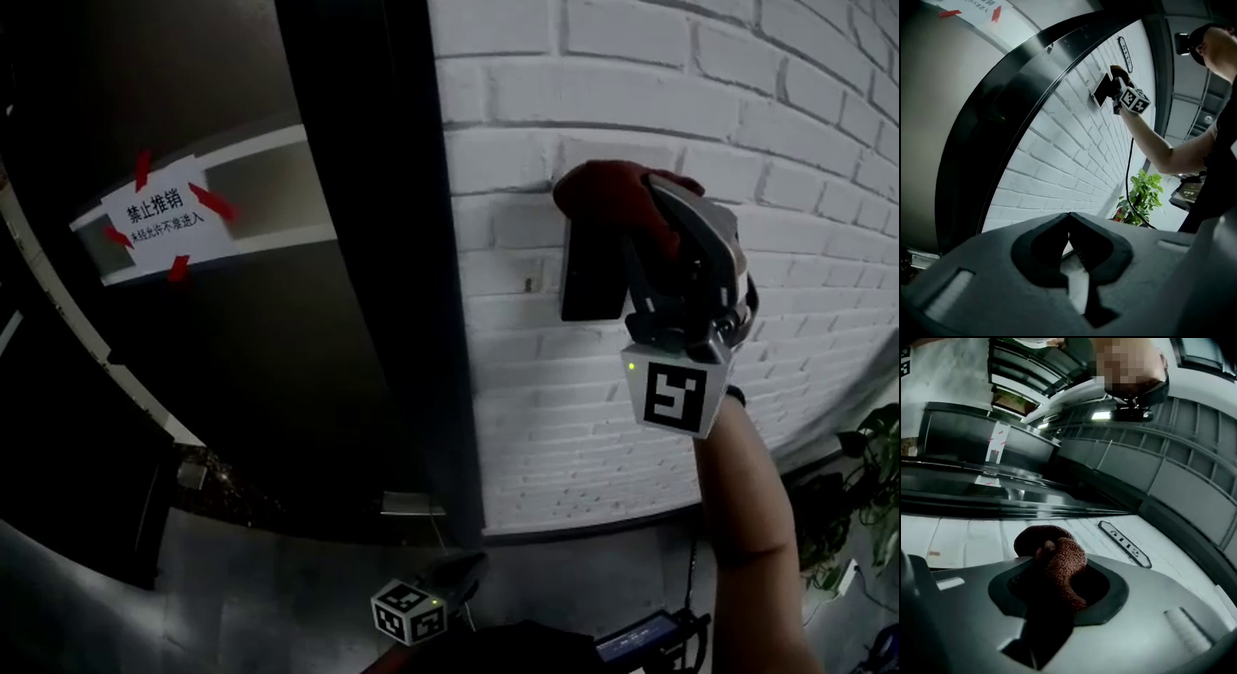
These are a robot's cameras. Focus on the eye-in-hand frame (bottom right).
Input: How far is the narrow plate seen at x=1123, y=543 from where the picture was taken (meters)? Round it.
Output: Roughly 0.35 m
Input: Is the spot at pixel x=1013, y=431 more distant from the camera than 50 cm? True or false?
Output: True
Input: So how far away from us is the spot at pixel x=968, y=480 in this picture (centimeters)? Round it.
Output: Roughly 57 cm
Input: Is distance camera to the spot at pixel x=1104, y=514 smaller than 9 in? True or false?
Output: False
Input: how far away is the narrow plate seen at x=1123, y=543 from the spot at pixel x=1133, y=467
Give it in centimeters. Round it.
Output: Roughly 162 cm
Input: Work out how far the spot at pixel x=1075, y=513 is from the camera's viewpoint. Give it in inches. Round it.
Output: Roughly 15 in
